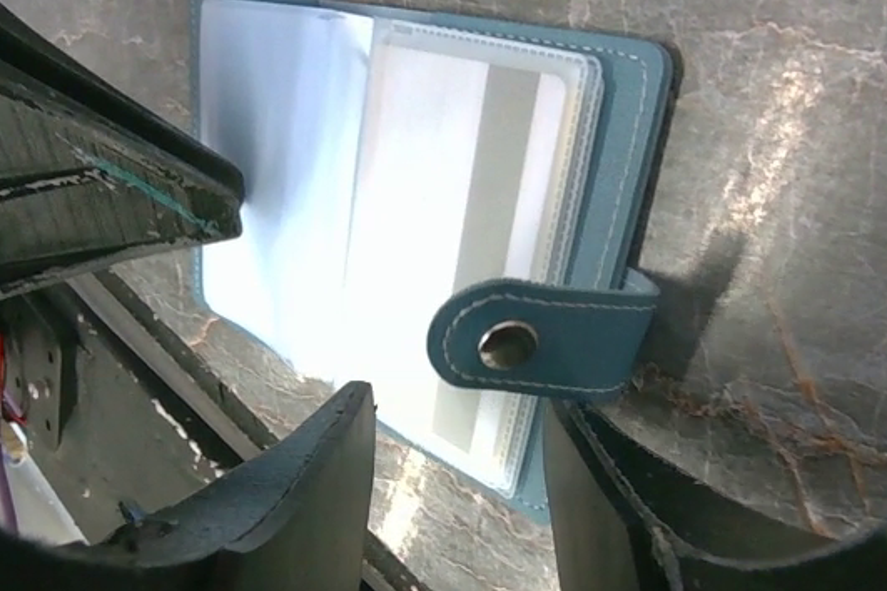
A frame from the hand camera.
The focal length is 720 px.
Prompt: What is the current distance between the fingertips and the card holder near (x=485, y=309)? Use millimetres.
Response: 37mm

